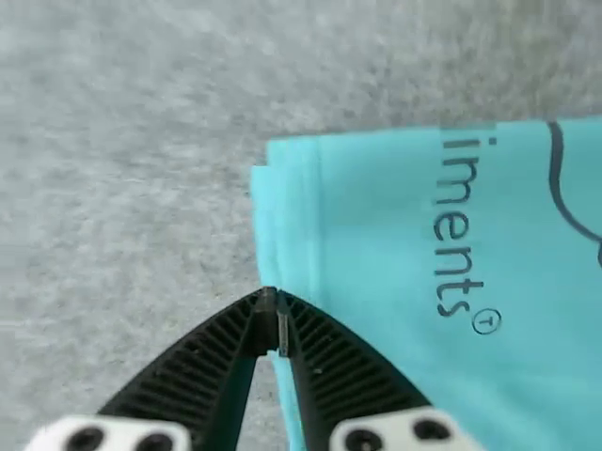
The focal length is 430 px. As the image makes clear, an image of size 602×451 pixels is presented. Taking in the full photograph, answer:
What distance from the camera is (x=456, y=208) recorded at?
0.483ft

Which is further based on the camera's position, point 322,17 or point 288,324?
point 322,17

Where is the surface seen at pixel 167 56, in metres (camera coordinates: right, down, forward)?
(-0.041, -0.054, 0.142)

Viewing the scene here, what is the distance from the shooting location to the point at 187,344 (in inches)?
3.91

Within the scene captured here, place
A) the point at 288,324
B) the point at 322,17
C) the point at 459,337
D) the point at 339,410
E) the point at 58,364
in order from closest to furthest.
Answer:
1. the point at 339,410
2. the point at 288,324
3. the point at 322,17
4. the point at 459,337
5. the point at 58,364

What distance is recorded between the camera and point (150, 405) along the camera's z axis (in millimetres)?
82

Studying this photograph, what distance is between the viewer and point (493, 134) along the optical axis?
0.464ft

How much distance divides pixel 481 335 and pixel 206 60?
138 mm

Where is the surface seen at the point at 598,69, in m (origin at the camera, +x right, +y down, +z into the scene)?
(0.100, -0.049, 0.138)

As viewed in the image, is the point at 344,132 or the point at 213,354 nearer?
the point at 213,354

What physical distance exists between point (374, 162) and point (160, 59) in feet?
0.258

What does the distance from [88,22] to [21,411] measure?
17.2 centimetres

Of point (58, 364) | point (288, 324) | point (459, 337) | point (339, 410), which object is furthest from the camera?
point (58, 364)

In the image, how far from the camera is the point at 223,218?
0.160 m

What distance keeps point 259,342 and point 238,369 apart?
17mm

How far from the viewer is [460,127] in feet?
0.474

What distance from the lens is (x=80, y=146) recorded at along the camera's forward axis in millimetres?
153

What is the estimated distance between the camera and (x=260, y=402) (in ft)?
0.622

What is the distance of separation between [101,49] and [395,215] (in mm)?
113

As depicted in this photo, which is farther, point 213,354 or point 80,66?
point 80,66

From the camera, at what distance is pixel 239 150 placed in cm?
15.2

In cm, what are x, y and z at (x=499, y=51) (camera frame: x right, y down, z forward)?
(6.7, -5.4, 13.8)

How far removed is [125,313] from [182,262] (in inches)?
1.36
